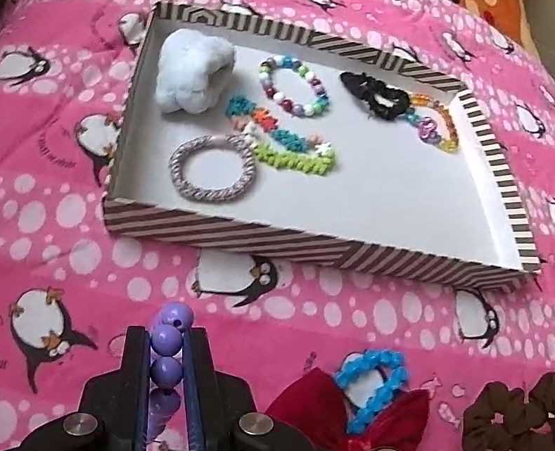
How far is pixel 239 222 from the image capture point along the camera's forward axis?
23.4cm

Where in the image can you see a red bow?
(309,406)

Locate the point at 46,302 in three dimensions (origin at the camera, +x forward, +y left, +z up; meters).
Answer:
(0.209, 0.125, -0.043)

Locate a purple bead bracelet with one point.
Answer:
(174, 318)

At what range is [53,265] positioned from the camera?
0.725 feet

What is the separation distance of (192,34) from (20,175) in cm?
16.7

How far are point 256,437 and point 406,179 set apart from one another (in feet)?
1.02

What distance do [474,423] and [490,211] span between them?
0.20 meters

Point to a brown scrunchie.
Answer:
(513, 416)

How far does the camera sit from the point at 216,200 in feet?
0.92

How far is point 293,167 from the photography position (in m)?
0.32

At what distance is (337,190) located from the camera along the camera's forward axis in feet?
1.05

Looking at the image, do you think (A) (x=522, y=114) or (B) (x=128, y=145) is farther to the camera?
(A) (x=522, y=114)

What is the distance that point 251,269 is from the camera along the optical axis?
264mm

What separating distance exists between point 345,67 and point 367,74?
2.5 cm

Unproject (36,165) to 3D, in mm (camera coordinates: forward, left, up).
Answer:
(246, 153, 40)

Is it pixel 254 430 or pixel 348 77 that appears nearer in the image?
pixel 254 430

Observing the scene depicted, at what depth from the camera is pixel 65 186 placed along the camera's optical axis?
24.9 centimetres

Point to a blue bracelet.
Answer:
(373, 378)

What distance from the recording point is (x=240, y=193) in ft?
0.94

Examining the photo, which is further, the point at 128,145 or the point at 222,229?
the point at 128,145

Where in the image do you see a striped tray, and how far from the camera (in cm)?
[309, 248], 25.7 cm
